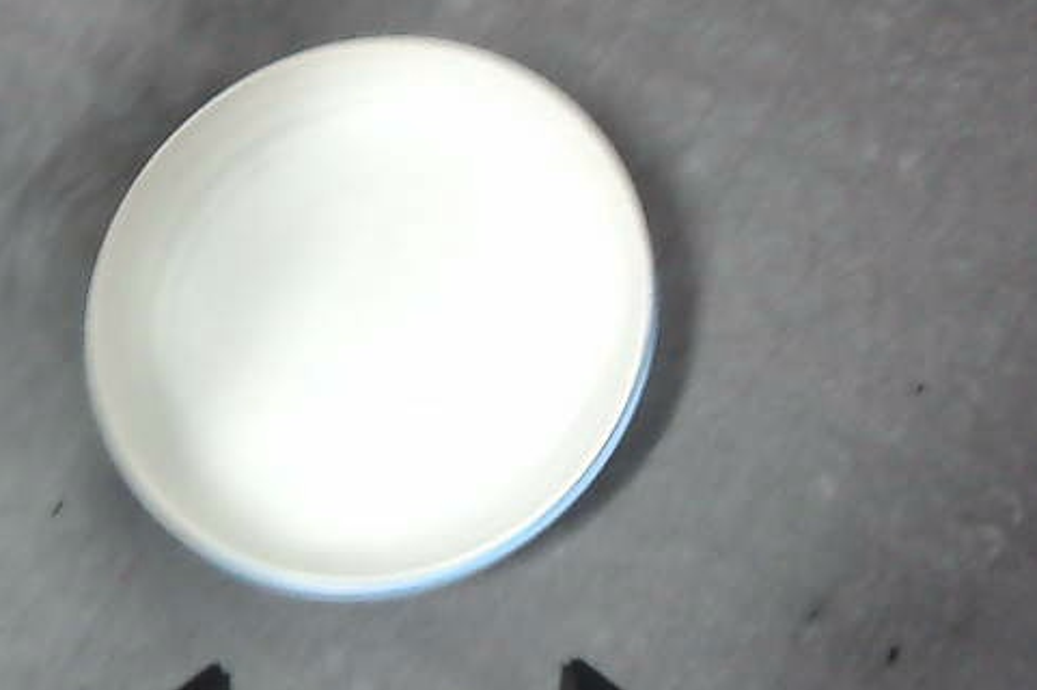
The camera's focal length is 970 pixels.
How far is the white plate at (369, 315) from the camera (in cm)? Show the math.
True size ≈ 21.1 cm
Edge pixels: (87, 316), (654, 316)
Size in the image = 654 - 87 = 567 px
Depth = focal length × true size / size in the image = 970 × 21.1 / 567 = 36.1 cm
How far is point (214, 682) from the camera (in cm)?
11.7
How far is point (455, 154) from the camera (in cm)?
36.6
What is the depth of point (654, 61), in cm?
37.3
